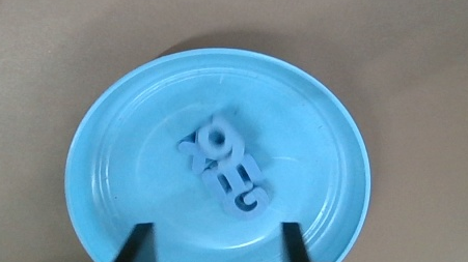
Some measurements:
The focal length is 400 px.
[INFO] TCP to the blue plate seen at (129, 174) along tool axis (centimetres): 10.8
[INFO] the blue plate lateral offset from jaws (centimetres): left 6.5
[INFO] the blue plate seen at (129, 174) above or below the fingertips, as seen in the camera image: above
